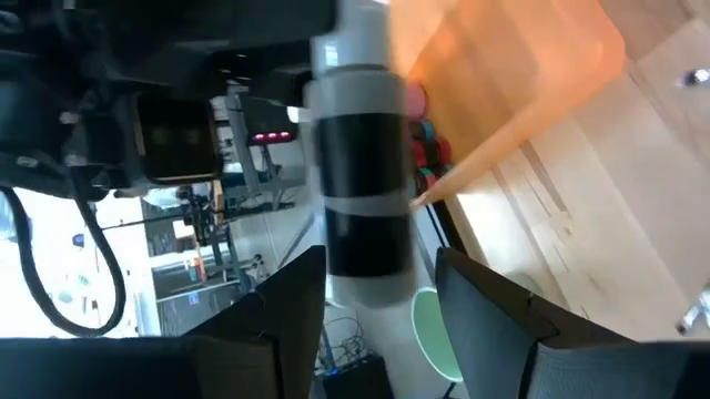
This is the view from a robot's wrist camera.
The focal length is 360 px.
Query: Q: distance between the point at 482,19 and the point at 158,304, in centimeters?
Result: around 365.1cm
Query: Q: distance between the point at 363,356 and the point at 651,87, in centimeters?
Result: around 260.2cm
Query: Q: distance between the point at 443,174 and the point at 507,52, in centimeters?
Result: around 13.9cm
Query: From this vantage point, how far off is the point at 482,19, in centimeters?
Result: around 35.1cm
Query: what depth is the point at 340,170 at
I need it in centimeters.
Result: around 11.1cm
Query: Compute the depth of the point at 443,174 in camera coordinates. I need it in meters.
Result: around 0.408m
